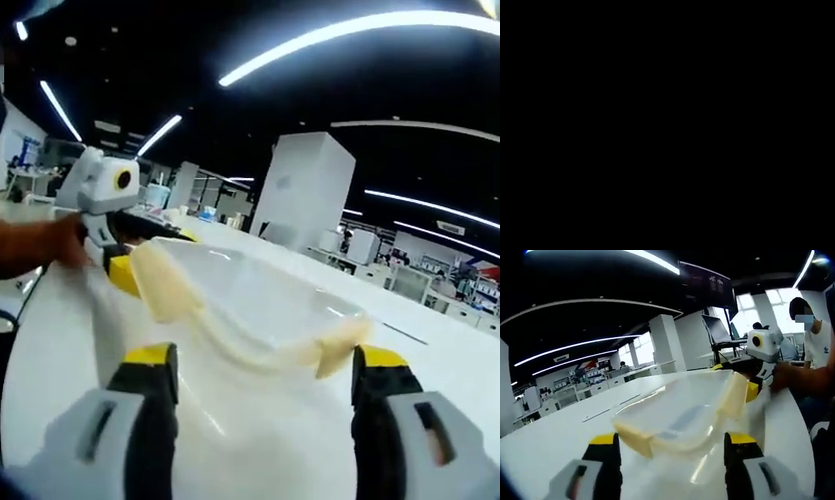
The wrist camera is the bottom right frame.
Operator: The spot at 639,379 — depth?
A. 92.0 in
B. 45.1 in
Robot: B
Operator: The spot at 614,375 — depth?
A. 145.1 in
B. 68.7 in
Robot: A
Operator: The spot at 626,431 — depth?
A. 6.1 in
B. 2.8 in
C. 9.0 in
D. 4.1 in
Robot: D
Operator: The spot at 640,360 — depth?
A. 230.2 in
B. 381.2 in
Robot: A
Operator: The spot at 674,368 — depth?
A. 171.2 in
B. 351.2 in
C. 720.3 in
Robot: A
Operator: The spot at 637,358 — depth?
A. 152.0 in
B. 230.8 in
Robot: B
